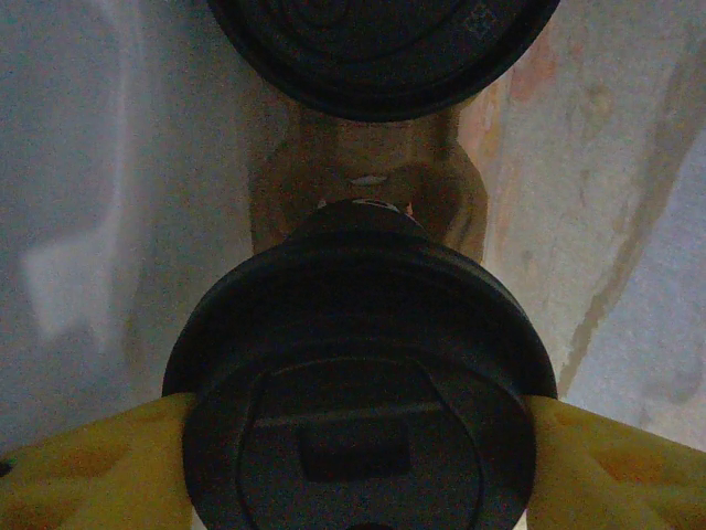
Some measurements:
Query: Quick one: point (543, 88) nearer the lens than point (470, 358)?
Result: No.
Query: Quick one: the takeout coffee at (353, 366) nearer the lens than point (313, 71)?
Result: Yes.
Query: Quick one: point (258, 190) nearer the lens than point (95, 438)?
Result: No.
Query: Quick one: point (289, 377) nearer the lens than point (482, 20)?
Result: Yes.
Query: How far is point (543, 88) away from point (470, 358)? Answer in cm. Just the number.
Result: 11.5
